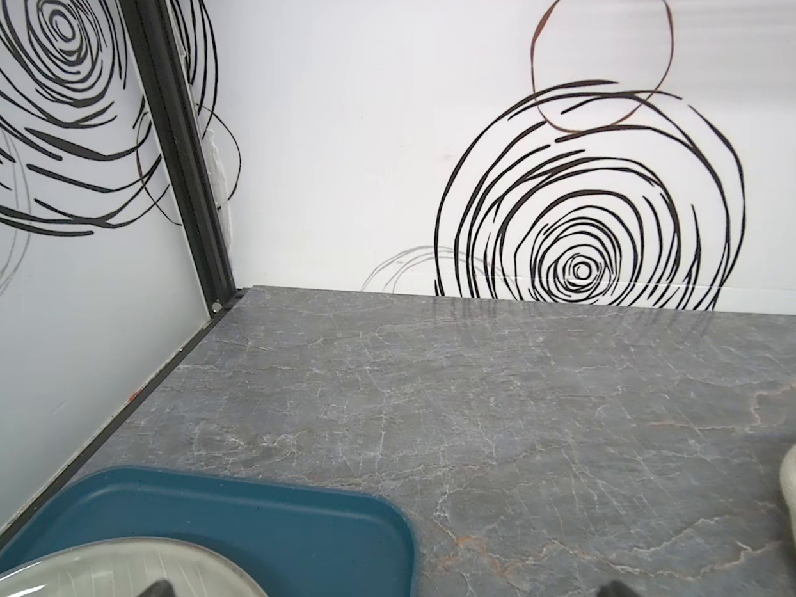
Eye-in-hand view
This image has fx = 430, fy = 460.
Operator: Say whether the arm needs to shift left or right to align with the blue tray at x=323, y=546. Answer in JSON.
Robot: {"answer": "left"}
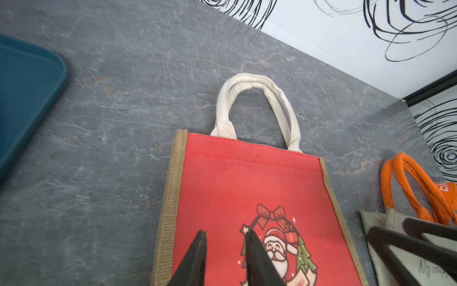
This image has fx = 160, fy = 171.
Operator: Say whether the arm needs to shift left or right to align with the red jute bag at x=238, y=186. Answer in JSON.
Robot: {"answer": "right"}
